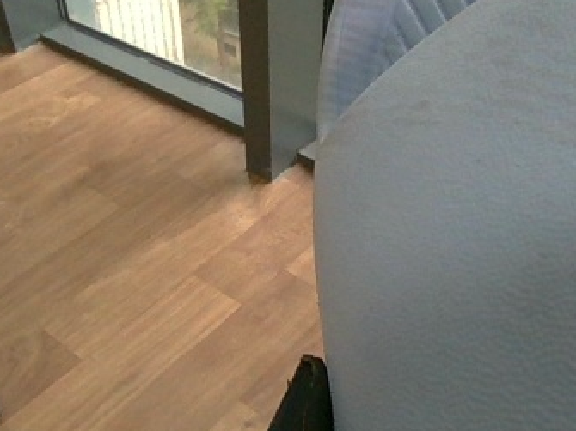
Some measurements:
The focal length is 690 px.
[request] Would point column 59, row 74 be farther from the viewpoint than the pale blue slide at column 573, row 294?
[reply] yes
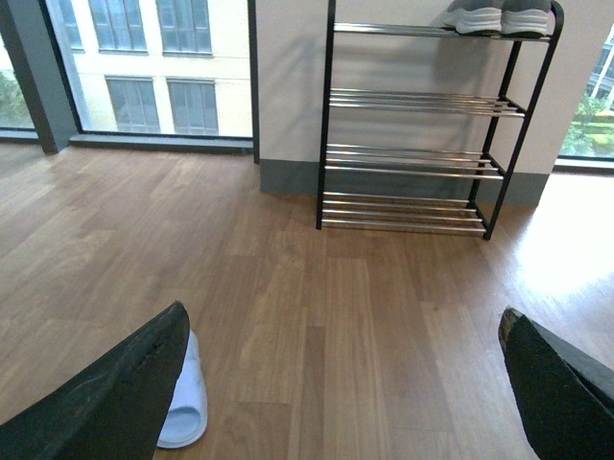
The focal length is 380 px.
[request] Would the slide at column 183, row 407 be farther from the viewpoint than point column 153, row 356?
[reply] yes
